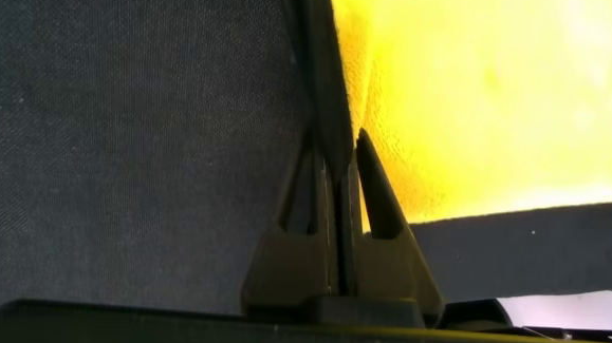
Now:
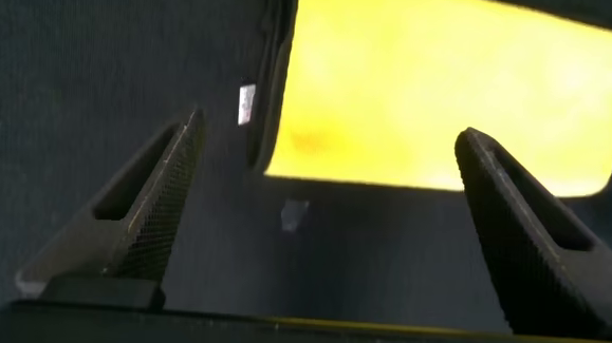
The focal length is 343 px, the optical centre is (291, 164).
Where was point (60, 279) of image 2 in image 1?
on the gripper
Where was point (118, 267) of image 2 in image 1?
on the gripper
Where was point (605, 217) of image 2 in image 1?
out of view
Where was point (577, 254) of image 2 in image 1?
on the gripper
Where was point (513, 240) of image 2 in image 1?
on the gripper
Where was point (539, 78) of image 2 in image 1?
out of view
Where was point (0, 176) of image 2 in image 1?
out of view
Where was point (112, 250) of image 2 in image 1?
on the gripper
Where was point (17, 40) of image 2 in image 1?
out of view
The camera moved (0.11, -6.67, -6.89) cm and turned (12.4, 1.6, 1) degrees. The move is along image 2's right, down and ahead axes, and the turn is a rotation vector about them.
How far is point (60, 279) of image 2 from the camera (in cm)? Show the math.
In image 1: it moves with the camera, so can't triangulate
Depth by eye ~ 6.4 cm
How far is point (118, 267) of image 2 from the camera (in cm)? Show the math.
In image 1: it moves with the camera, so can't triangulate
Depth by eye ~ 7.0 cm
